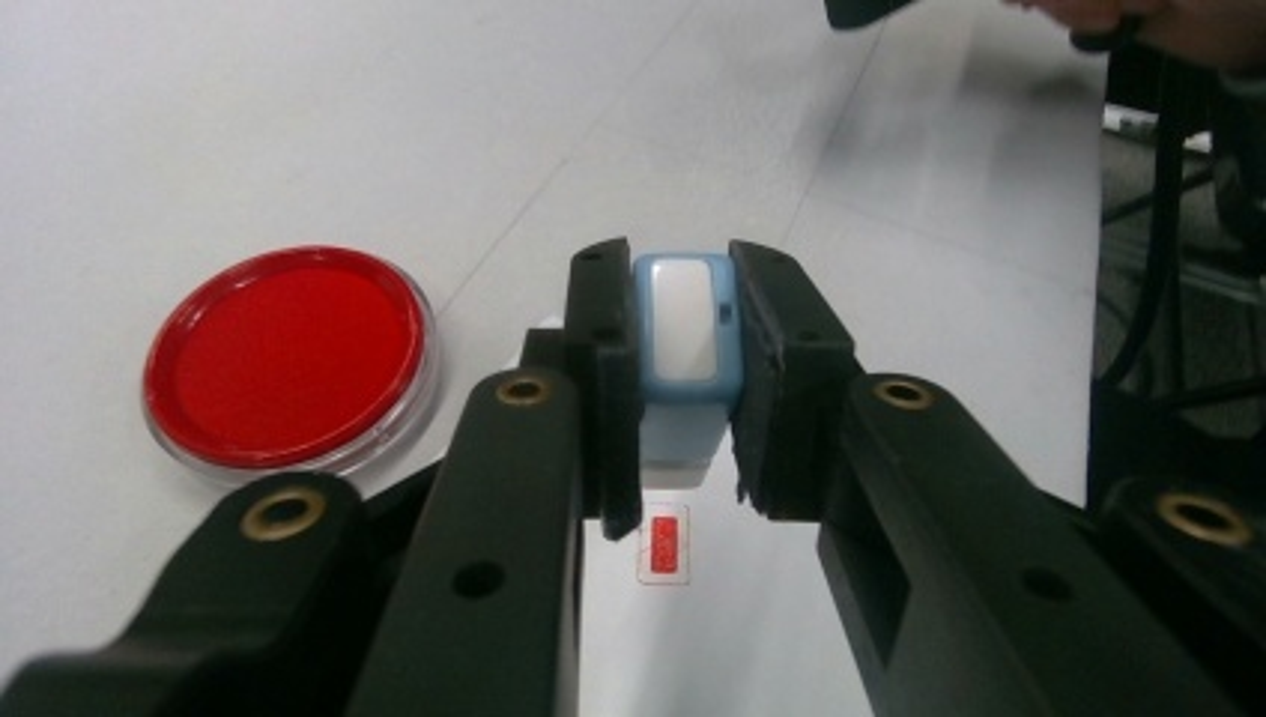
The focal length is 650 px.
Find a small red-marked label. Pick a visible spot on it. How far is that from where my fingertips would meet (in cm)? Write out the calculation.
Where the fingertips would meet: at (661, 330), depth ~ 10.8 cm
Small red-marked label: at (667, 527), depth ~ 17.4 cm
Forward = object depth - fingertip depth = 17.4 - 10.8 = 6.6 cm
Right of the fingertips ~ 0.4 cm
Down from the fingertips ~ 5.0 cm
Distance = sqrt(forward**2 + right**2 + down**2) = sqrt(6.6**2 + 0.4**2 + 5.0**2) = 8.3 cm
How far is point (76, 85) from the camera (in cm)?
26.7
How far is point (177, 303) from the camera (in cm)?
20.8
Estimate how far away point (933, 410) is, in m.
0.075
